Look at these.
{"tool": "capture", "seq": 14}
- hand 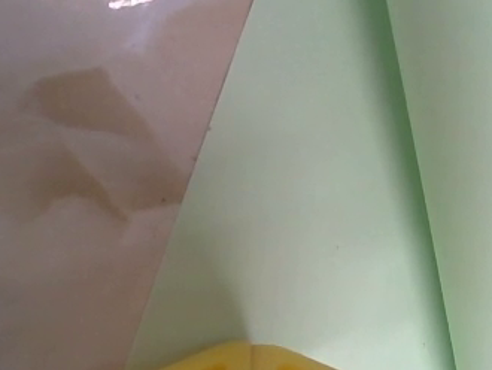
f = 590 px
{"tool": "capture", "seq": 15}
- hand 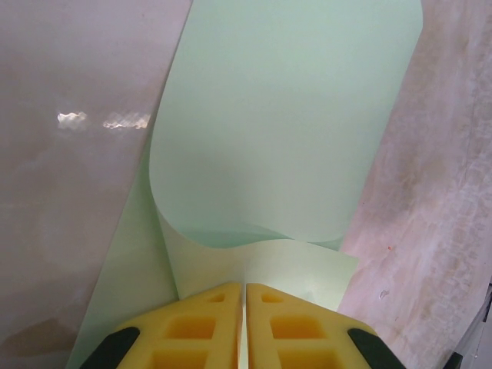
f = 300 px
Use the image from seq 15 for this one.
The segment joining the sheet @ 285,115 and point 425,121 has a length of 11 centimeters.
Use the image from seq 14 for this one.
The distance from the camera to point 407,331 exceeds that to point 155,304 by 3 centimeters.
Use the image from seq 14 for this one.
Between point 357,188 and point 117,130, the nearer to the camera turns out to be point 117,130.
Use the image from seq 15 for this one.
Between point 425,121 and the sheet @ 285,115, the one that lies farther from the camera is point 425,121.
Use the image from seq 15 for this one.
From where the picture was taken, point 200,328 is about 7 centimeters away.
